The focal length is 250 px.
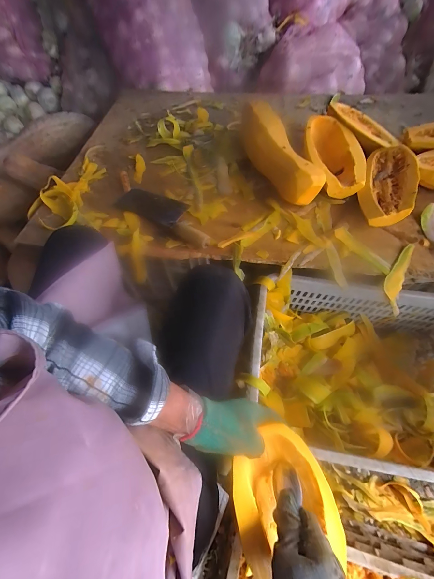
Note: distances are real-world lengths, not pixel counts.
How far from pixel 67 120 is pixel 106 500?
1179 mm

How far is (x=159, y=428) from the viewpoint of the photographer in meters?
0.311

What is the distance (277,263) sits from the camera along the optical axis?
0.547 meters

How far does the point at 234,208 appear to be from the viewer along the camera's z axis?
627mm

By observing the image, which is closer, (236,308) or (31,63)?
(236,308)

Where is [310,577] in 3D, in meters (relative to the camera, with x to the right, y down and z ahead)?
(0.099, 0.305, 0.265)

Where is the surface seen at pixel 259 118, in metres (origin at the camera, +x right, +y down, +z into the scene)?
(0.116, -0.462, 0.675)

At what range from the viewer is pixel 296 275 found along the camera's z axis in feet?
1.956

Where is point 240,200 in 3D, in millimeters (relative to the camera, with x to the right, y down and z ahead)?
(60, -231, 645)

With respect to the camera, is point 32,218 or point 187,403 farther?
point 32,218

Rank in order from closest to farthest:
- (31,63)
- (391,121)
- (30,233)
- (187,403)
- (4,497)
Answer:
(4,497) < (187,403) < (30,233) < (391,121) < (31,63)

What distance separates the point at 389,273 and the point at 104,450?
572mm

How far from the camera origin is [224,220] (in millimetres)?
607

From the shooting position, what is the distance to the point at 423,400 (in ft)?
2.059

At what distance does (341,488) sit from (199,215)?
762 millimetres

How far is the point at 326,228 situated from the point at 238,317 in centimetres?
36.6

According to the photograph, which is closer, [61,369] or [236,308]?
[61,369]

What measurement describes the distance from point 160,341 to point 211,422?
134 mm

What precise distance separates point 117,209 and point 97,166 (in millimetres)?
201

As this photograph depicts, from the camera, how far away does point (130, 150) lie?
78.2cm

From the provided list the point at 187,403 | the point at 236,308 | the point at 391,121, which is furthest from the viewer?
the point at 391,121

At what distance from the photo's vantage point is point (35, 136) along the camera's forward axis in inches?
37.29

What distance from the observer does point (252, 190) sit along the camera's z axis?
0.663 m
